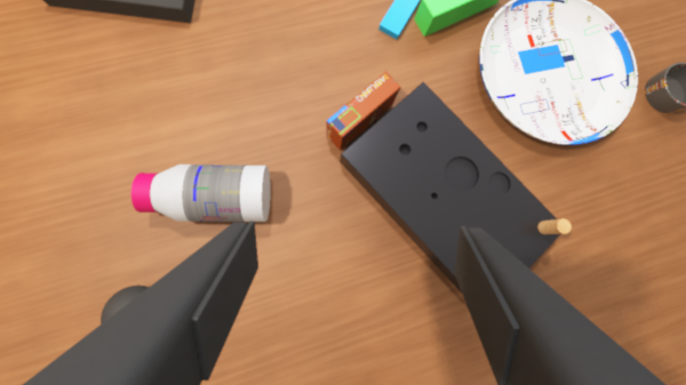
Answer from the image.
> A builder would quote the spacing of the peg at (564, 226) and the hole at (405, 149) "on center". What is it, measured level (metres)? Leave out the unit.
0.13
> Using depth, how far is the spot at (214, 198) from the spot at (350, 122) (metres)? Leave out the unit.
0.11
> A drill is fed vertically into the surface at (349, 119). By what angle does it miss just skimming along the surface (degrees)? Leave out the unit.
89
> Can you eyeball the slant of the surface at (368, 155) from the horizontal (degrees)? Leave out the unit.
0
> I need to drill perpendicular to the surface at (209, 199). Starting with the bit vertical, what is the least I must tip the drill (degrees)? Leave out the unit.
20
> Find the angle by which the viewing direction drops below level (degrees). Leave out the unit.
82
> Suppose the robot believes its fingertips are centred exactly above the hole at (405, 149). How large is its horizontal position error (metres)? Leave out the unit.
0.09
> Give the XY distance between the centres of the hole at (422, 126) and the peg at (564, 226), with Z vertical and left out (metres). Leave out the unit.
0.13
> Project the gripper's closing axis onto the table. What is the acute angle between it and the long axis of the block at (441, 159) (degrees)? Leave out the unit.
46
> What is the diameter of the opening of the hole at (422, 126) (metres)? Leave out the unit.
0.01
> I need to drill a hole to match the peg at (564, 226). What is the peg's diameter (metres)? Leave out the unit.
0.01
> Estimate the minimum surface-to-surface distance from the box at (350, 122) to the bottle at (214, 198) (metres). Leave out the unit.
0.06
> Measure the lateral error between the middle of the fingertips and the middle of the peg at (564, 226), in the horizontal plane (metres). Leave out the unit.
0.17
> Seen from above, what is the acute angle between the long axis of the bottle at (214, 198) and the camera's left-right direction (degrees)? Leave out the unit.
0
